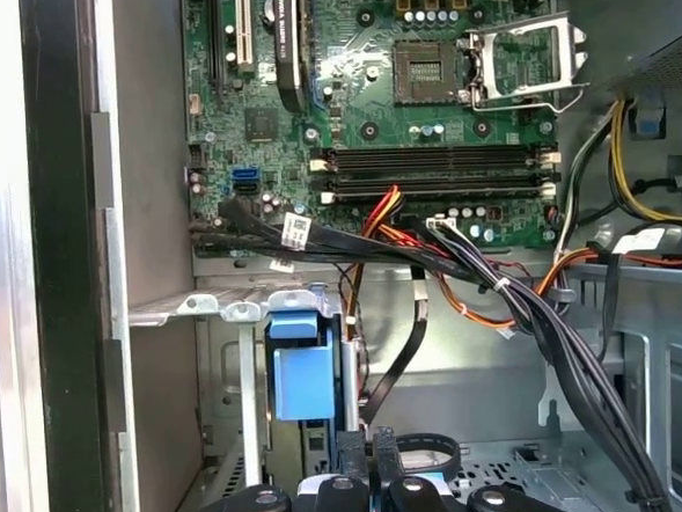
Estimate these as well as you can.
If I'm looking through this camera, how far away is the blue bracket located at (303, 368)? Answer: roughly 167 mm
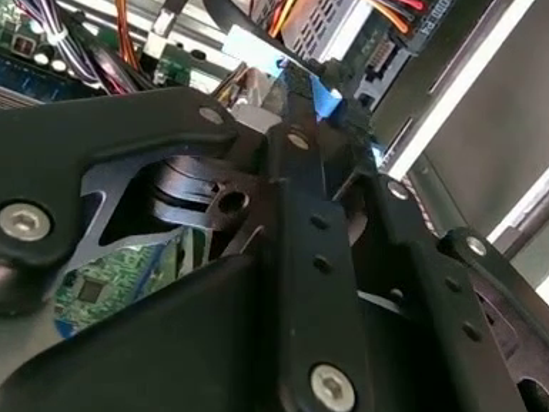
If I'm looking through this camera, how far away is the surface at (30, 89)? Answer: roughly 282 mm
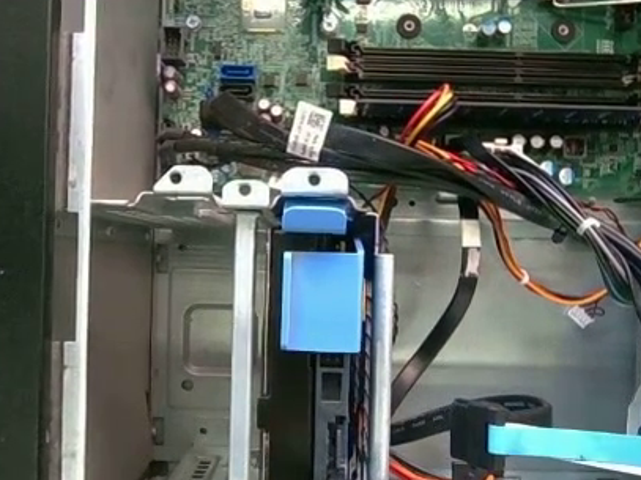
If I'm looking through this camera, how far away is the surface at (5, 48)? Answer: roughly 147 mm
